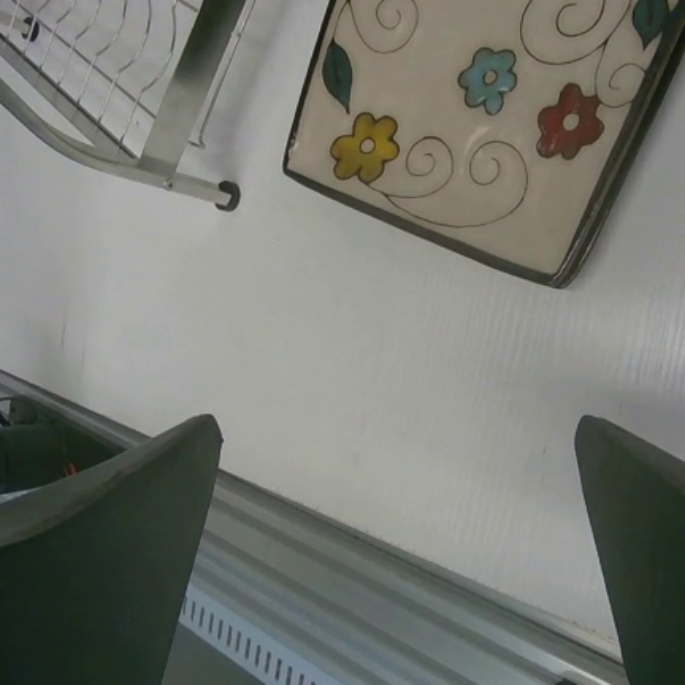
Q1. Could you work out how far sideways the hand needs to shift to line up with the flowered plate @ (479, 102)?
A: left by 46 mm
B: right by 46 mm
A1. B

Q2. How far forward of the tool tip is the flowered plate @ (479, 102), along the tool axis?
A: 858 mm
B: 458 mm
C: 130 mm
D: 244 mm
A2. D

